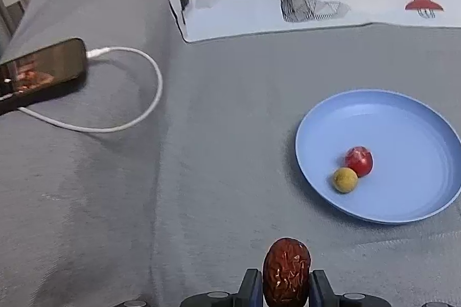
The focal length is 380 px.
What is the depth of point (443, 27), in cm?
60.9
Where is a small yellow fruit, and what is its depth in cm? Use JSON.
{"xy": [345, 179], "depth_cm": 39.5}
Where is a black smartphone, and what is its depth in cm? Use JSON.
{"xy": [49, 72], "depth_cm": 28.6}
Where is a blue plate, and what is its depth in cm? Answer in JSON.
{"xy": [416, 179], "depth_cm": 41.1}
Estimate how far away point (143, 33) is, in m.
0.40
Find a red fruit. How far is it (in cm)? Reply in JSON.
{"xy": [359, 158], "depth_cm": 40.3}
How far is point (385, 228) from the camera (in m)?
0.38
